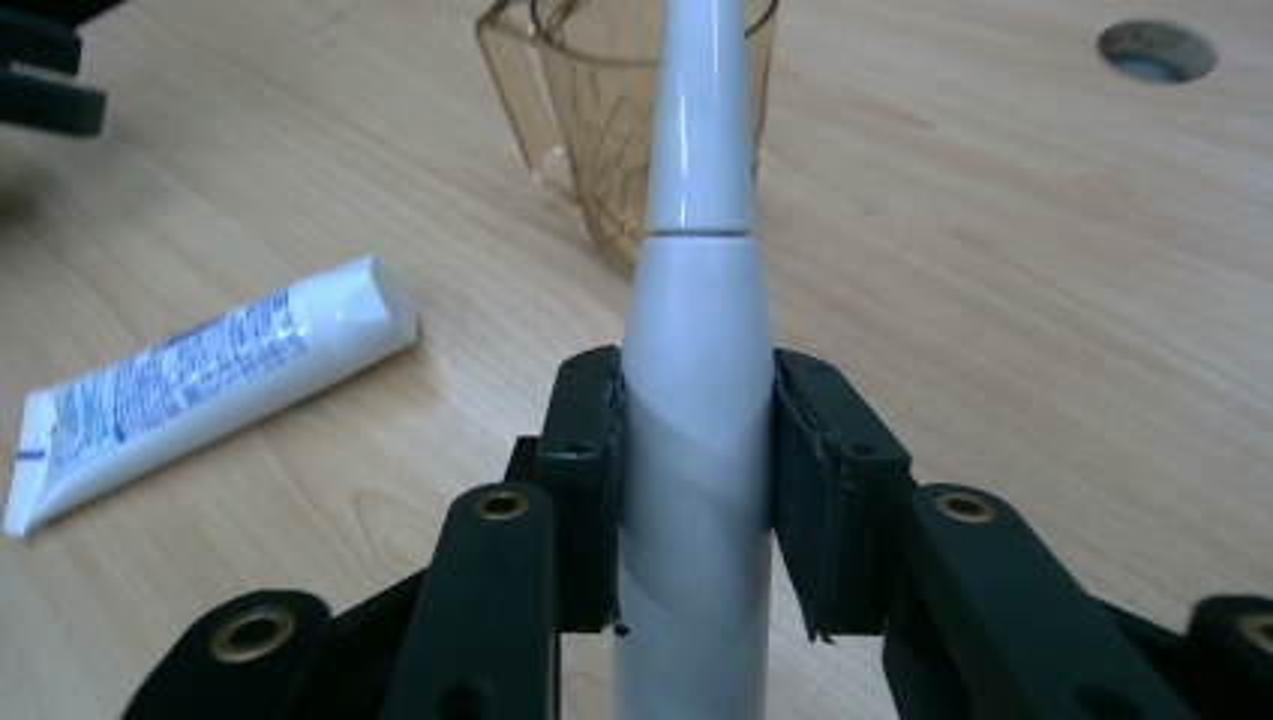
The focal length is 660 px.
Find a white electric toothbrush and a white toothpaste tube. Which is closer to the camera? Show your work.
White electric toothbrush: pixel (692, 301), depth ≈ 9.0 cm
White toothpaste tube: pixel (193, 385), depth ≈ 22.9 cm
Compare the depths: 9.0 < 22.9
Closer to the camera: white electric toothbrush
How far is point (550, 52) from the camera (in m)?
0.19
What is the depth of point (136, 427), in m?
0.23
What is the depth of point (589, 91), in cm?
19.7
